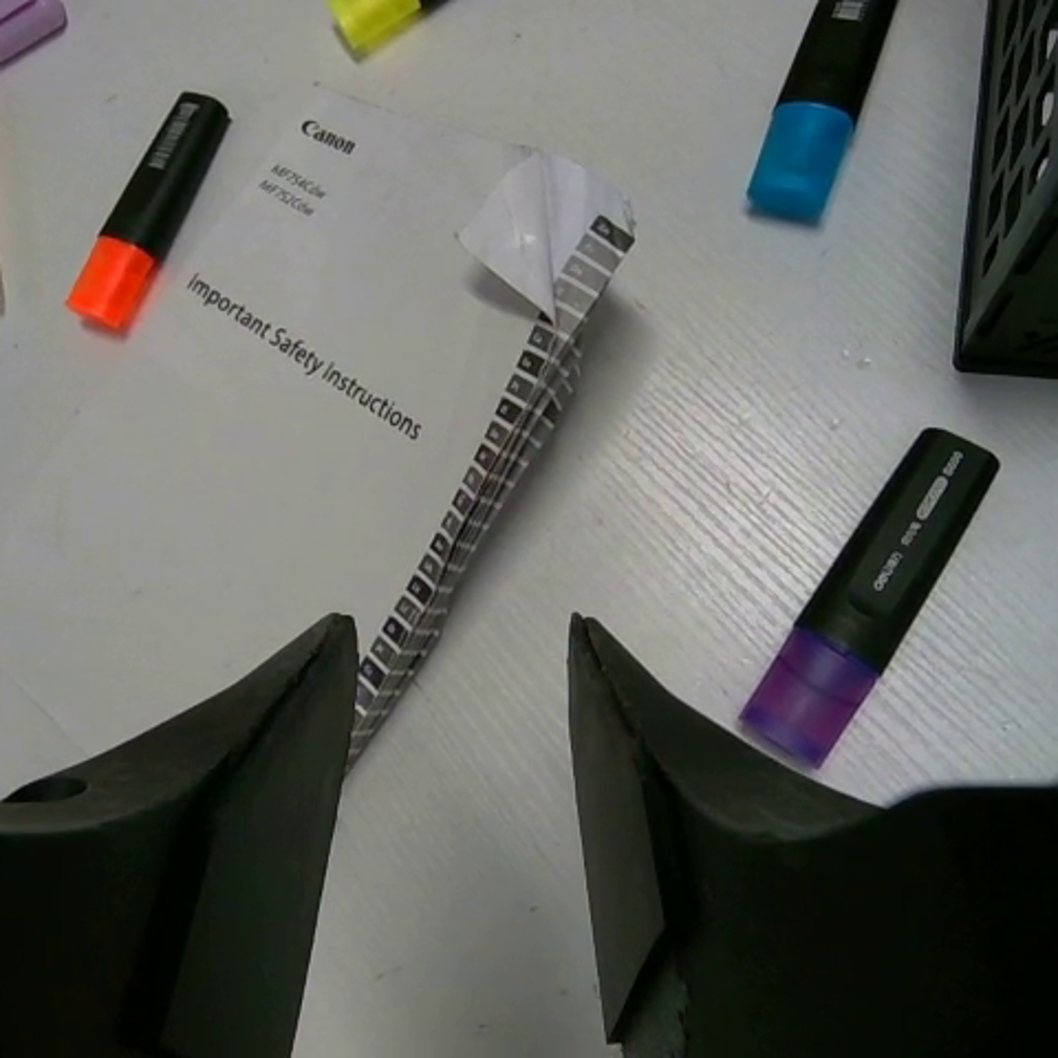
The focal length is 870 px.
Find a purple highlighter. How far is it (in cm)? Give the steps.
Pixel: (845, 638)
Opposite edges: (780, 746), (962, 441)
Size in pixels = √((962 − 780)² + (746 − 441)²) = 355 px
True size ≈ 10.4 cm
Distance = focal length × true size / size in pixels = 870 × 10.4 / 355 = 25.5 cm
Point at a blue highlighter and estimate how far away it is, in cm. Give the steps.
Pixel: (836, 60)
Opposite edges: (783, 90), (856, 116)
Size in pixels = √((856 − 783)² + (116 − 90)²) = 77 px
True size ≈ 2.6 cm
Distance = focal length × true size / size in pixels = 870 × 2.6 / 77 = 29.4 cm
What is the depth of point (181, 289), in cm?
34.5
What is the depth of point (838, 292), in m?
0.283
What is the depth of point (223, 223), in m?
0.346
